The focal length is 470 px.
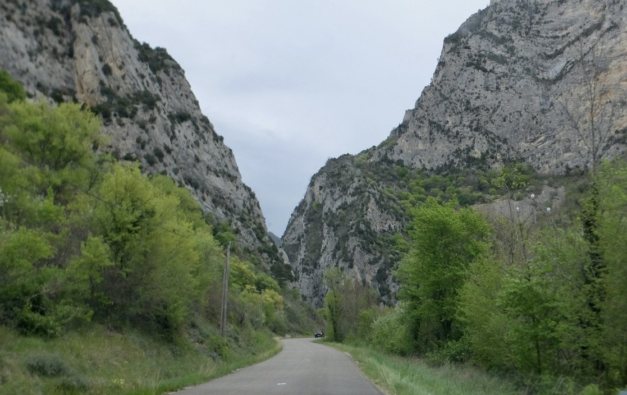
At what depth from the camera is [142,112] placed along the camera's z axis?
6312cm

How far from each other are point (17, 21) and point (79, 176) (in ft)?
127

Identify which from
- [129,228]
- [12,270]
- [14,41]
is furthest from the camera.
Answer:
[14,41]

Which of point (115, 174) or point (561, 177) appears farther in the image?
point (561, 177)

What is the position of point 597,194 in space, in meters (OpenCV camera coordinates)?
(8.01, -0.09, 13.33)

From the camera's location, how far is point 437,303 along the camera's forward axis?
88.2 feet

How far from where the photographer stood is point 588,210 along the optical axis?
13.5 m

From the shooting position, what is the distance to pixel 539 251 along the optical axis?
1537 centimetres

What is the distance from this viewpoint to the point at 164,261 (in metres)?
22.0

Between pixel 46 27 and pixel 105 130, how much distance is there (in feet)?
51.7

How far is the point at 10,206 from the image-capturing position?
20422mm

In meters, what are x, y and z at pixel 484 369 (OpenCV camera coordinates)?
(7.62, 7.65, 21.02)

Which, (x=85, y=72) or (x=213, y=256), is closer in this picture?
(x=213, y=256)

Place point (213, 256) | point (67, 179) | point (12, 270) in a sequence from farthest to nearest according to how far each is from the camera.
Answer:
point (213, 256), point (67, 179), point (12, 270)

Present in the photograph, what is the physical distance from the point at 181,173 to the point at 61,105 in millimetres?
41126

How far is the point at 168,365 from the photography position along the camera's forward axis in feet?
65.0

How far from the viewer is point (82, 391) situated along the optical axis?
37.0 feet

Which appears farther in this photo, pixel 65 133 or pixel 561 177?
pixel 561 177

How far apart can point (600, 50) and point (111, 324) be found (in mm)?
21376

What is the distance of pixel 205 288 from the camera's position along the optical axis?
30891 mm

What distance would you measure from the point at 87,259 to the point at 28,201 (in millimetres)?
4482

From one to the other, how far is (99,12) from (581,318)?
228ft

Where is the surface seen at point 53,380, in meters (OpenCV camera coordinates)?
(-6.57, 4.62, 11.95)
